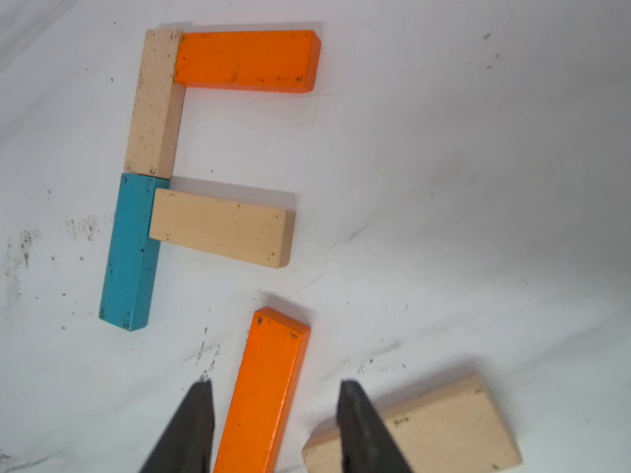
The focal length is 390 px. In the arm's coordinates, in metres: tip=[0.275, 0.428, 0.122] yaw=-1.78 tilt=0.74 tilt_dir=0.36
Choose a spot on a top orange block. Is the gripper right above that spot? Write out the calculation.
Top orange block: pixel (246, 60)
Spot straight below the gripper: (371, 327)
Error right in the picture ≈ -0.062 m
Error up in the picture ≈ 0.134 m
Picture right, in the arm's axes = (cos(yaw), sin(yaw)) = (cos(-1.78), sin(-1.78)) = (-0.208, -0.978)
Picture up, in the arm's axes = (-sin(yaw), cos(yaw)) = (0.978, -0.208)
Move = error right × picture right + error up × picture up = -0.062 × (-0.208, -0.978) + 0.134 × (0.978, -0.208) = (0.144, 0.033) m
Target = tip + move = (0.275, 0.428) + (0.144, 0.033) = (0.419, 0.461) m
Length of the move = √(0.144² + 0.033²) = 0.148 m
Lined up (within 0.02 m)? 0.148 ≥ 0.02, so no
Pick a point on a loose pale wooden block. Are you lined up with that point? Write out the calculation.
Loose pale wooden block: pixel (446, 437)
Spot straight below the gripper: (371, 327)
Error right in the picture ≈ 0.032 m
Error up in the picture ≈ -0.035 m
Picture right, in the arm's axes = (cos(yaw), sin(yaw)) = (cos(-1.78), sin(-1.78)) = (-0.208, -0.978)
Picture up, in the arm's axes = (-sin(yaw), cos(yaw)) = (0.978, -0.208)
Move = error right × picture right + error up × picture up = 0.032 × (-0.208, -0.978) + (-0.035) × (0.978, -0.208) = (-0.041, -0.024) m
Target = tip + move = (0.275, 0.428) + (-0.041, -0.024) = (0.234, 0.404) m
Length of the move = √((-0.041)² + (-0.024)²) = 0.048 m
Lined up (within 0.02 m)? 0.048 ≥ 0.02, so no
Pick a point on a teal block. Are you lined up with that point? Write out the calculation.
Teal block: pixel (130, 254)
Spot straight below the gripper: (371, 327)
Error right in the picture ≈ -0.145 m
Error up in the picture ≈ 0.032 m
Picture right, in the arm's axes = (cos(yaw), sin(yaw)) = (cos(-1.78), sin(-1.78)) = (-0.208, -0.978)
Picture up, in the arm's axes = (-sin(yaw), cos(yaw)) = (0.978, -0.208)
Move = error right × picture right + error up × picture up = -0.145 × (-0.208, -0.978) + 0.032 × (0.978, -0.208) = (0.061, 0.135) m
Target = tip + move = (0.275, 0.428) + (0.061, 0.135) = (0.336, 0.563) m
Length of the move = √(0.061² + 0.135²) = 0.148 m
Lined up (within 0.02 m)? 0.148 ≥ 0.02, so no
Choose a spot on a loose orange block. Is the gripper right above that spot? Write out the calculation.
Loose orange block: pixel (261, 407)
Spot straight below the gripper: (371, 327)
Error right in the picture ≈ -0.055 m
Error up in the picture ≈ -0.039 m
Picture right, in the arm's axes = (cos(yaw), sin(yaw)) = (cos(-1.78), sin(-1.78)) = (-0.208, -0.978)
Picture up, in the arm's axes = (-sin(yaw), cos(yaw)) = (0.978, -0.208)
Move = error right × picture right + error up × picture up = -0.055 × (-0.208, -0.978) + (-0.039) × (0.978, -0.208) = (-0.027, 0.062) m
Target = tip + move = (0.275, 0.428) + (-0.027, 0.062) = (0.248, 0.490) m
Length of the move = √((-0.027)² + 0.062²) = 0.068 m
Lined up (within 0.02 m)? 0.068 ≥ 0.02, so no
